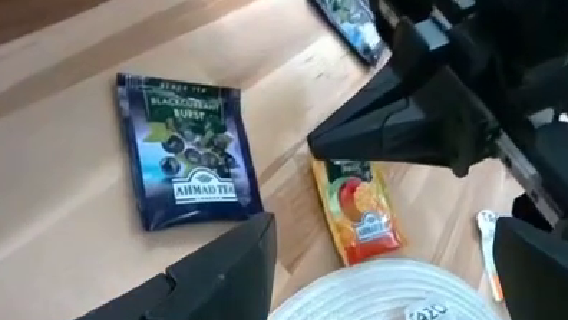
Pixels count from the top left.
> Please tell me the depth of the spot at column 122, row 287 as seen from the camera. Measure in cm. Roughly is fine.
19 centimetres
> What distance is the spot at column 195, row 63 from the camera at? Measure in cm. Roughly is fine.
26 centimetres
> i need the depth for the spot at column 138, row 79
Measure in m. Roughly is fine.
0.23 metres
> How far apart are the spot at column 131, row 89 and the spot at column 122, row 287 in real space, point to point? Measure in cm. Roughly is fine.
9 centimetres
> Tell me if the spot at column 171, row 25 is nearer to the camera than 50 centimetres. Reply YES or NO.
YES
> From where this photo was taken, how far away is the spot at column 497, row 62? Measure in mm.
204 millimetres
